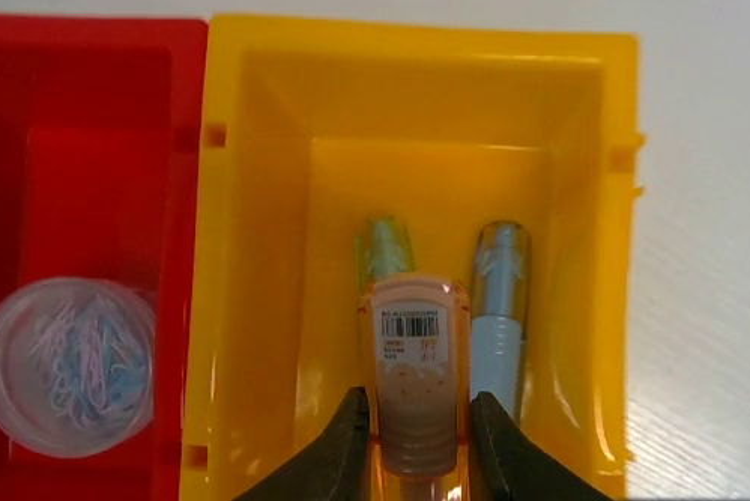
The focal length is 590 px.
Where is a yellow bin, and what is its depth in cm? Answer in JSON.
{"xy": [409, 45], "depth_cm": 15.7}
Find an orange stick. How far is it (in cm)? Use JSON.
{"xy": [421, 376], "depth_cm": 12.8}
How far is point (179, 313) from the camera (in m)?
0.16
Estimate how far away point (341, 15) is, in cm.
23.4
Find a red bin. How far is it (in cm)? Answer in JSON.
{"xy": [33, 98], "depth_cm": 20.8}
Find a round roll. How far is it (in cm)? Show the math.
Position in the image: (68, 364)
Opposite edges: (63, 458), (66, 277)
Size in pixels = sqrt((66 - 63)^2 + (458 - 277)^2) = 181 px
Actual size ≈ 5.9 cm
Depth = focal length * actual size / size in pixels = 590 * 5.9 / 181 = 19.2 cm
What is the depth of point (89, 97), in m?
0.20
